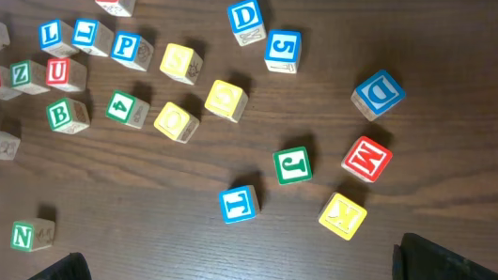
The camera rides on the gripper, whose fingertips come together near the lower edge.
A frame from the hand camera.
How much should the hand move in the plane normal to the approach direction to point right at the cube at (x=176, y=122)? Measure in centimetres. Move the gripper 5.8cm left and 2.4cm down.
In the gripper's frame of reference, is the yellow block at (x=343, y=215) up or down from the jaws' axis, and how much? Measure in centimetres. Move the gripper 8.2cm down.
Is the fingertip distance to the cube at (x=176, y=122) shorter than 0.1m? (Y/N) N
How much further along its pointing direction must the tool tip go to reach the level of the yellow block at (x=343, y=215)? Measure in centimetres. I'd say 14.5cm.
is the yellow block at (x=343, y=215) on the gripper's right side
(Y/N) Y
